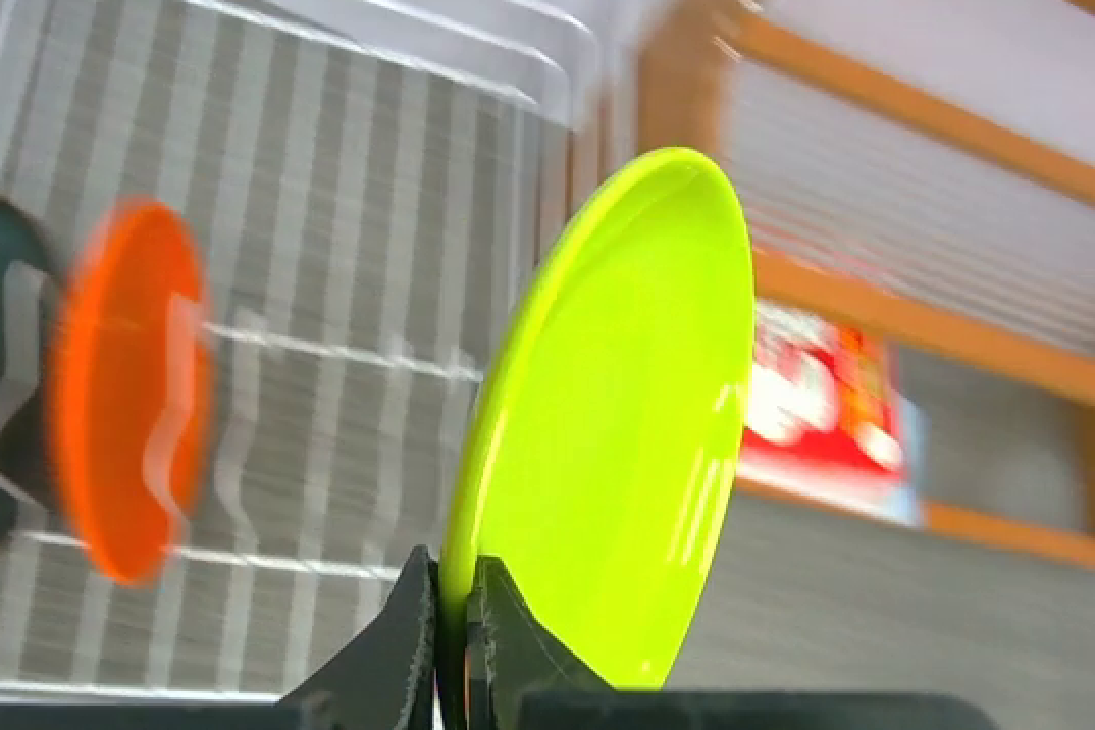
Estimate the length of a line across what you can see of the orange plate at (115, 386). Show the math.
True size: about 13.8 cm
Edge pixels: (115, 579), (144, 201)
Size in pixels = sqrt((144 - 115)^2 + (579 - 201)^2) = 379 px
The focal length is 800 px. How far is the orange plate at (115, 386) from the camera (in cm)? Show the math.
Distance = focal length * true size / size in pixels = 800 * 13.8 / 379 = 29.1 cm
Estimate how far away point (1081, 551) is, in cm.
57.0
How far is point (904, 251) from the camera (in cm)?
51.8
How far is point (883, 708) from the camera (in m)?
0.035
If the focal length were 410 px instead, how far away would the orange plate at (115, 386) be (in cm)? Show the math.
Distance = focal length * true size / size in pixels = 410 * 13.8 / 379 = 14.9 cm
